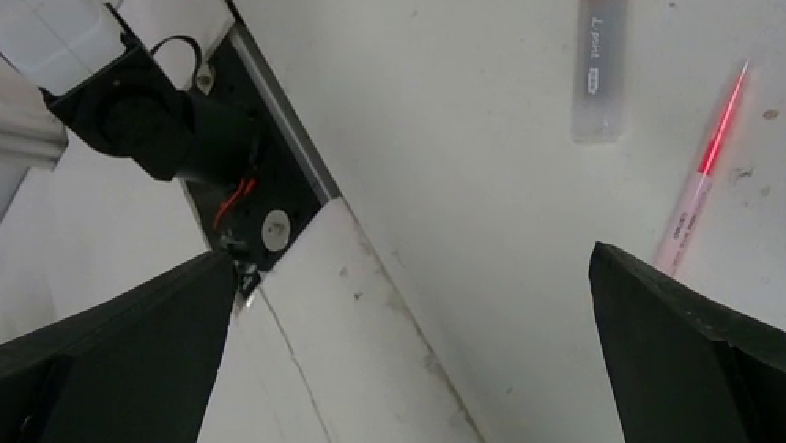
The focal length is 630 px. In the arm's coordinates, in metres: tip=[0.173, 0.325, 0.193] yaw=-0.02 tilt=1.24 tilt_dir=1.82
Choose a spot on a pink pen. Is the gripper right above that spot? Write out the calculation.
Pink pen: pixel (687, 213)
Spot straight below the gripper: (653, 303)
Gap right in the picture ≈ 0.020 m
Gap up in the picture ≈ 0.036 m
Picture right, in the arm's axes = (cos(yaw), sin(yaw)) = (cos(-0.02), sin(-0.02)) = (1.000, -0.020)
Picture up, in the arm's axes = (-sin(yaw), cos(yaw)) = (0.020, 1.000)
Move = gap right × picture right + gap up × picture up = 0.020 × (1.000, -0.020) + 0.036 × (0.020, 1.000) = (0.021, 0.036) m
New position = tip + move = (0.173, 0.325) + (0.021, 0.036) = (0.194, 0.361) m
Length of the move = √(0.021² + 0.036²) = 0.042 m
Lined up (within 0.02 m)? 0.042 ≥ 0.02, so no
